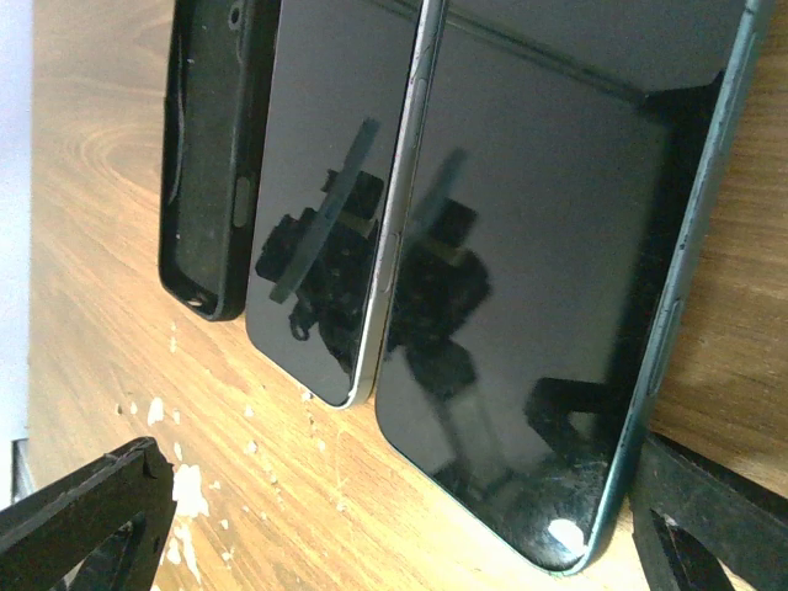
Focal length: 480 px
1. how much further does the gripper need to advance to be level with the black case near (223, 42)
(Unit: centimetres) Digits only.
15.9
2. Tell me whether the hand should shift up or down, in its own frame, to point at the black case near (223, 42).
up
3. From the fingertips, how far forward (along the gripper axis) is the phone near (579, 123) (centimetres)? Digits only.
3.0
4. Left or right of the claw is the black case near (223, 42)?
left
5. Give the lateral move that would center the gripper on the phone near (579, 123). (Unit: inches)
right: 1.4
